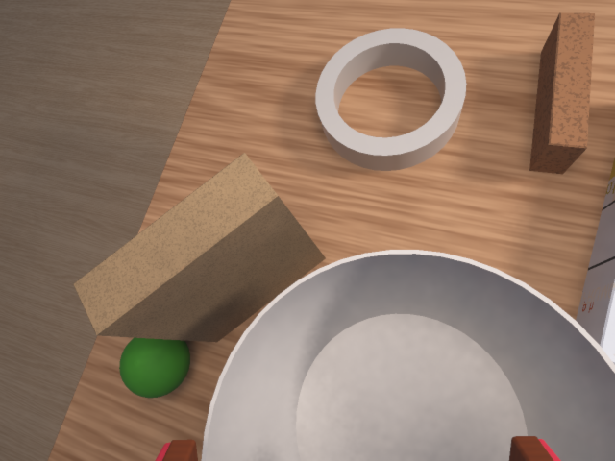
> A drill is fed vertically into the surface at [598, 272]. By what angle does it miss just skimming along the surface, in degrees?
0
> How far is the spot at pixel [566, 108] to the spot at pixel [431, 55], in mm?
93
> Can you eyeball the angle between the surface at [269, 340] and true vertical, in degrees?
10
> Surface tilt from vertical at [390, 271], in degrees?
10
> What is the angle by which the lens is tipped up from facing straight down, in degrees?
21
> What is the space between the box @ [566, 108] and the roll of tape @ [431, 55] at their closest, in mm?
48
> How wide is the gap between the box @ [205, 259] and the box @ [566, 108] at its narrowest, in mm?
146
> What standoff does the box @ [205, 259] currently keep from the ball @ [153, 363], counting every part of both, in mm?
12
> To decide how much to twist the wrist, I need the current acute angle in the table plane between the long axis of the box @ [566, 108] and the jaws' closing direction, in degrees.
76
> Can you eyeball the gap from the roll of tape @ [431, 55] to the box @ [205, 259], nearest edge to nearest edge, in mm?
61
